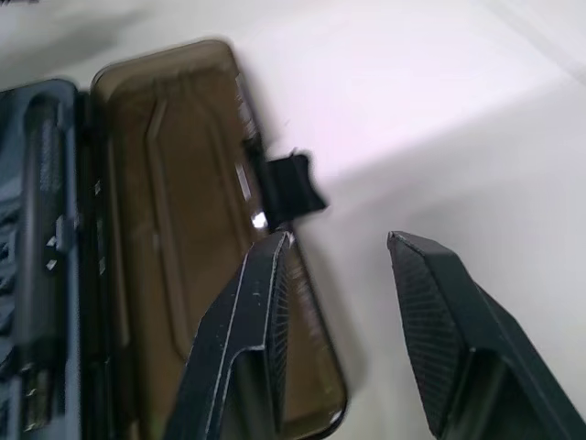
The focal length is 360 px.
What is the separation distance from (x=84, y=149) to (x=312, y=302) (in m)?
0.14

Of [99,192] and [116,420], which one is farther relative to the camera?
[99,192]

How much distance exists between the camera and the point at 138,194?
175mm

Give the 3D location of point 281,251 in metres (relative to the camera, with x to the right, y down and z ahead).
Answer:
(-0.002, 0.007, 0.084)

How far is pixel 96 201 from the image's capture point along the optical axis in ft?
0.56

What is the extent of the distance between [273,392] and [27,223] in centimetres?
14.2

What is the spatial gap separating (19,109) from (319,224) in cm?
16.7

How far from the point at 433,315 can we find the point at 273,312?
0.03 meters

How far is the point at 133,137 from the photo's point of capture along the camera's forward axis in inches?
7.52

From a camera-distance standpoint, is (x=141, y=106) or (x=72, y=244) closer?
(x=72, y=244)

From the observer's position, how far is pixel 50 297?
0.445 feet

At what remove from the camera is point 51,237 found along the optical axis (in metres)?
0.15

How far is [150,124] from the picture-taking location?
194 mm

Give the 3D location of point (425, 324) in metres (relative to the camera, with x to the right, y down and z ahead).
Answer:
(0.027, 0.021, 0.072)

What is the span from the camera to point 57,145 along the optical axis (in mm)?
172

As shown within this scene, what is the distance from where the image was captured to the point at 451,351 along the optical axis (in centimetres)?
6.1

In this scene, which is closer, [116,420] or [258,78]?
[116,420]

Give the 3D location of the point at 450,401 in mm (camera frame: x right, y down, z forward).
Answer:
(29, 32, 63)

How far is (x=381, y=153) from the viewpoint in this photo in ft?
0.58

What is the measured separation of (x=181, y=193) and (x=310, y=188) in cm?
6.2

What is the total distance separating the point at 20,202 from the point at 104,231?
3.9 centimetres
